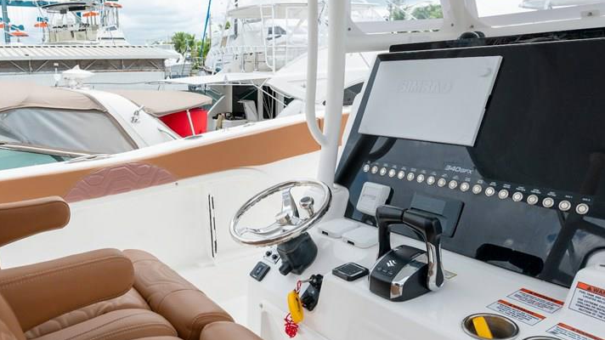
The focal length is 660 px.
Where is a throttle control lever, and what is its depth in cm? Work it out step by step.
Position in the image: (406, 259)
Edge pixels: (405, 299), (409, 208)
Apparent size = √((409 - 405)² + (299 - 208)²) = 91 px
True size ≈ 19.0 cm
Depth = focal length × true size / apparent size = 660 × 19.0 / 91 = 137.8 cm
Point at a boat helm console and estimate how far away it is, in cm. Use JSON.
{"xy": [469, 177], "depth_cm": 158.3}
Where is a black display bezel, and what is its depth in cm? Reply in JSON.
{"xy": [517, 220], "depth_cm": 146.0}
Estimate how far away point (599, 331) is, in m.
1.208
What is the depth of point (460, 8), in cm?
198.6
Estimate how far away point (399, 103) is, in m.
1.784
